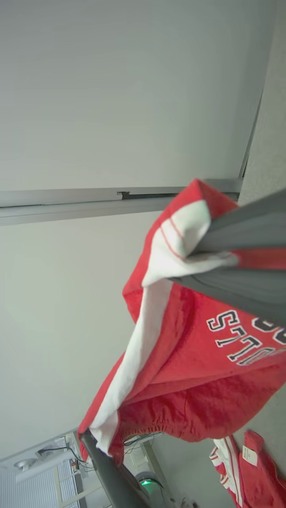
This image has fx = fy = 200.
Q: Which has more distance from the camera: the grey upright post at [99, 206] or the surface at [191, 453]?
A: The surface at [191, 453] is further.
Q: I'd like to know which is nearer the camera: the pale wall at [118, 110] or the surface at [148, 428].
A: The surface at [148, 428] is nearer.
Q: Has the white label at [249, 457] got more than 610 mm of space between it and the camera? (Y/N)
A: N.
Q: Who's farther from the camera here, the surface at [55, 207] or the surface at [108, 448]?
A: Probably the surface at [55, 207].
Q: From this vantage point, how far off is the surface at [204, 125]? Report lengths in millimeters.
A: Looks like 514 mm.
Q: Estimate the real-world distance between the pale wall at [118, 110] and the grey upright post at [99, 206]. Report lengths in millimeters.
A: I'd say 214 mm.
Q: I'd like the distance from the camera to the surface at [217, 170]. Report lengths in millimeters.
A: Its depth is about 594 mm.
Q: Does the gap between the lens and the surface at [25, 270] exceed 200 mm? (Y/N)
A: Y.
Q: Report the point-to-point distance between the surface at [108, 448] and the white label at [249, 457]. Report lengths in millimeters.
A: Looks like 402 mm.
